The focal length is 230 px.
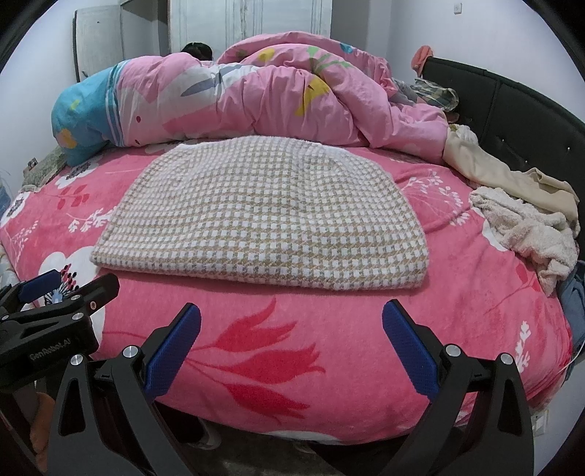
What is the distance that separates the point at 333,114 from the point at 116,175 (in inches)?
22.90

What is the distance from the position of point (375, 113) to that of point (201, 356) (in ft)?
1.89

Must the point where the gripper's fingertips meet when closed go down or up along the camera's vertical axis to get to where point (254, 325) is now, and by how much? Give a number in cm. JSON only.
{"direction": "down", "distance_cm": 4.9}

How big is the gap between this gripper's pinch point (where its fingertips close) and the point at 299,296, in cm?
12.1

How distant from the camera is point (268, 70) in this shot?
461mm

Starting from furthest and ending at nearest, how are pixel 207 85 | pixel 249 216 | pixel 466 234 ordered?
1. pixel 207 85
2. pixel 466 234
3. pixel 249 216

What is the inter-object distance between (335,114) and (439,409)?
1.883 ft

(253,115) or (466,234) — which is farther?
(253,115)

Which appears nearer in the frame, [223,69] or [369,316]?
[369,316]

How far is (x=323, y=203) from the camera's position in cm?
30.2

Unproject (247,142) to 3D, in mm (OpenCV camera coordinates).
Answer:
(-73, -171, 355)

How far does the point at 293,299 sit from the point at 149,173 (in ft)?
1.11

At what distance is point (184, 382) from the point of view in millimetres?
185

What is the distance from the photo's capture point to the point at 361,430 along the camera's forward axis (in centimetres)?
15.9

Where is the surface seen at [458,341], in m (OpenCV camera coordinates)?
(0.197, 0.115, 0.192)

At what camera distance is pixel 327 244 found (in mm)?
261

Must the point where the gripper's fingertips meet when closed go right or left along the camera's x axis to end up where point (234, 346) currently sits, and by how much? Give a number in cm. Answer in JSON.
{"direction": "left", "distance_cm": 5.8}

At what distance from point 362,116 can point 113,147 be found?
0.87 m

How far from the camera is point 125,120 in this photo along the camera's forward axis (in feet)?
1.56

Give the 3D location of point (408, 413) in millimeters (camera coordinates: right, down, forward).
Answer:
(120, 173, 156)

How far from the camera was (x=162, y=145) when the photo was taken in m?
0.57

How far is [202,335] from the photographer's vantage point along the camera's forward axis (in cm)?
21.3

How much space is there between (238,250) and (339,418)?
0.677 ft

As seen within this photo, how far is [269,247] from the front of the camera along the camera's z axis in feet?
0.81

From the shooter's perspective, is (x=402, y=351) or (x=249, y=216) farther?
(x=249, y=216)

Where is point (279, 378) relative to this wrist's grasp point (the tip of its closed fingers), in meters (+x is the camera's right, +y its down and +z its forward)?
(-0.011, 0.093, 0.060)

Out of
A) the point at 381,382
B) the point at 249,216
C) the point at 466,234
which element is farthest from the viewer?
the point at 466,234
